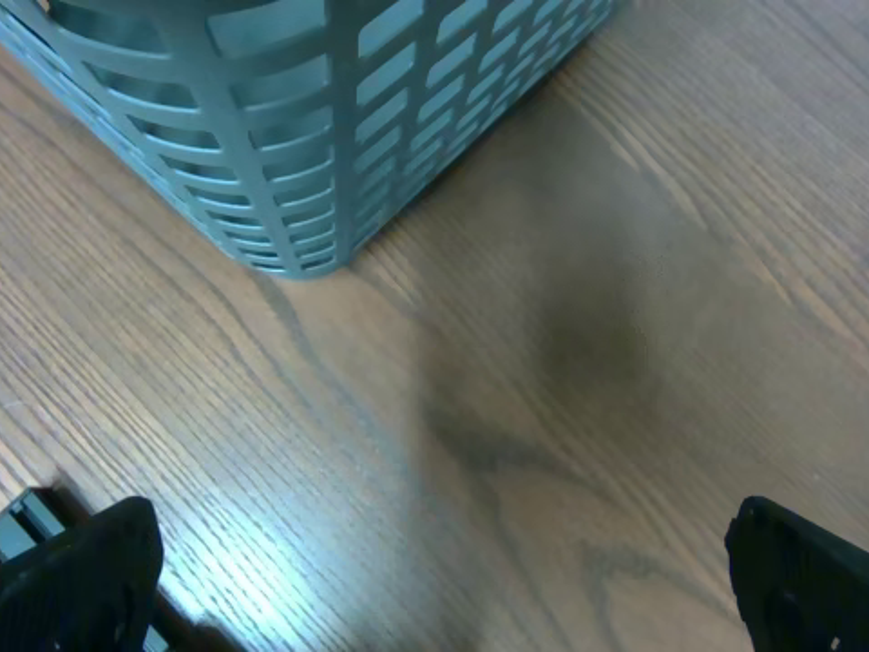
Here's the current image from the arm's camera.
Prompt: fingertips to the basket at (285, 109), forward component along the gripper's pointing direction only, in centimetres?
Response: Approximately 9.6 cm.

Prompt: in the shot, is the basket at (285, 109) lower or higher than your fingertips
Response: Higher.

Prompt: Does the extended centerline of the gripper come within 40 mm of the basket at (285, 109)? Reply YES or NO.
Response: NO.

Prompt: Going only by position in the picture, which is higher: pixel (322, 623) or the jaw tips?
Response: The jaw tips.

